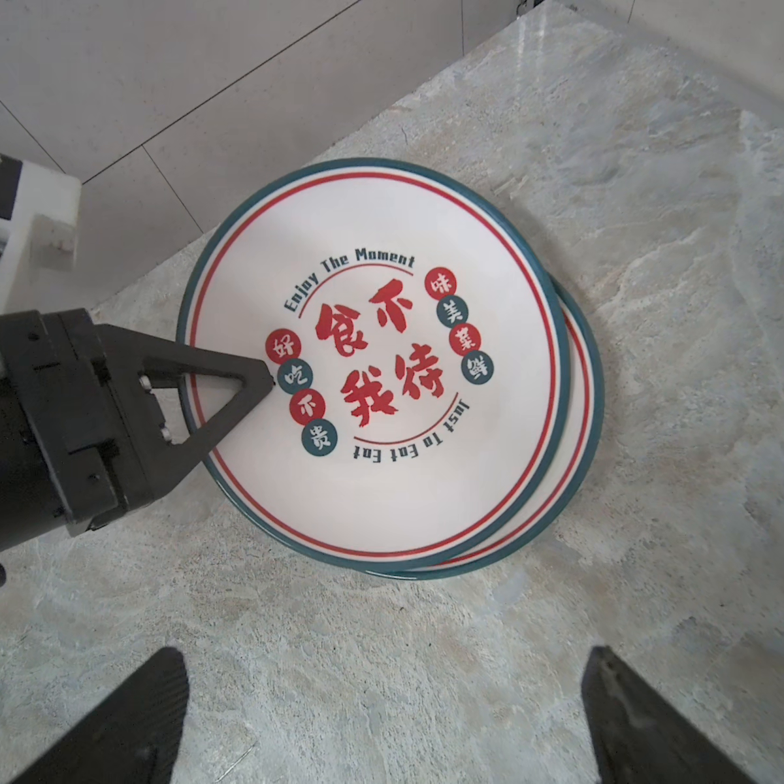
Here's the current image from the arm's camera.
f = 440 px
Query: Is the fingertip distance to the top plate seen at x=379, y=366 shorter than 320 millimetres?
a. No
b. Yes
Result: b. Yes
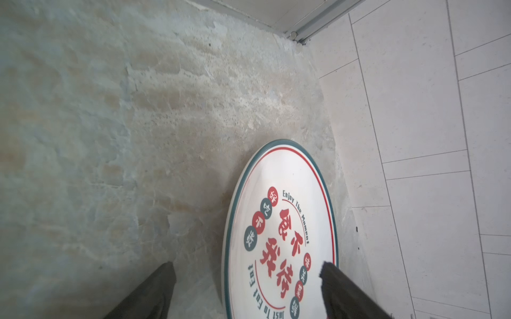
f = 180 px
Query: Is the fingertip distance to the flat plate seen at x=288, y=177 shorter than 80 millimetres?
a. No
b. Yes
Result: a. No
